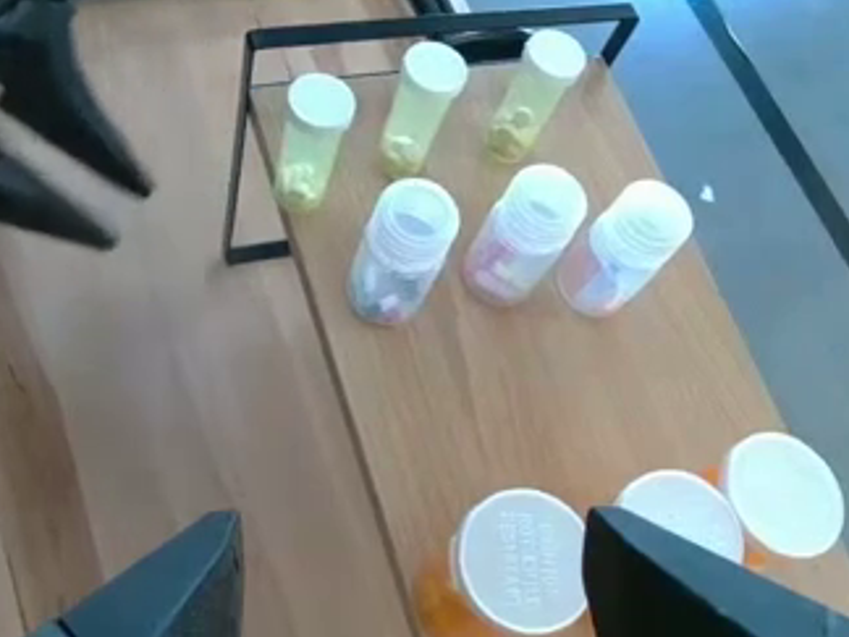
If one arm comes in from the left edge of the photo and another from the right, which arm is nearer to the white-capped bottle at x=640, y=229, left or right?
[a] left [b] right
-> [b] right
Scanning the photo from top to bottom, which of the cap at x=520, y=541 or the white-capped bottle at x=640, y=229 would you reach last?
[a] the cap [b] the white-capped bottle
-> [a] the cap
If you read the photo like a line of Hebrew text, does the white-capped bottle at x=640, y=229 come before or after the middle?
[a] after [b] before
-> [b] before
